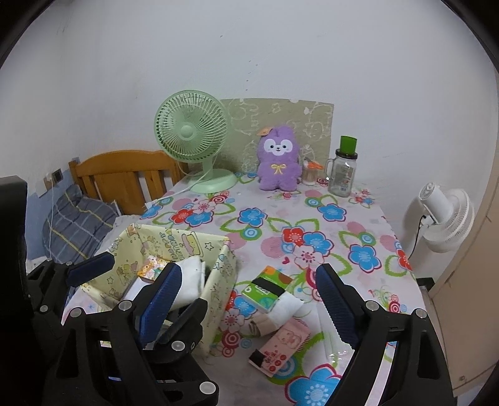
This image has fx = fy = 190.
Does the purple plush at (279, 169) stretch wider than 9cm?
yes
What distance separates the pink packet at (278, 350) from the camera? [cm]
about 21cm
Which one is farther, camera-wise: the purple plush at (279, 169) or the green desk fan at (191, 119)?
the purple plush
